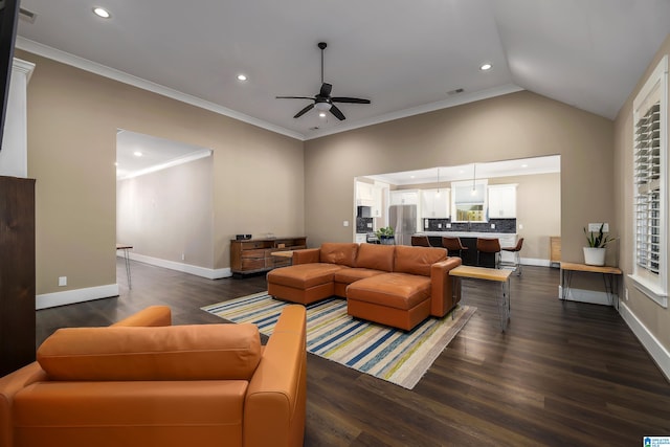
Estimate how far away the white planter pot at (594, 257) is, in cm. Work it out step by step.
Endpoints: (583, 256), (605, 256)
True span ≈ 30.5 cm
Apparent span = 605 - 583 = 22 px
Focal length ≈ 290 px
Distance from the camera = focal length · true span / apparent span = 290 · 30.5 / 22 = 402.0 cm
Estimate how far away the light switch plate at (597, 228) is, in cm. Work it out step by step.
Endpoints: (588, 227), (609, 227)
True span ≈ 30.7 cm
Apparent span = 609 - 588 = 21 px
Distance from the camera = focal length · true span / apparent span = 290 · 30.7 / 21 = 424.0 cm
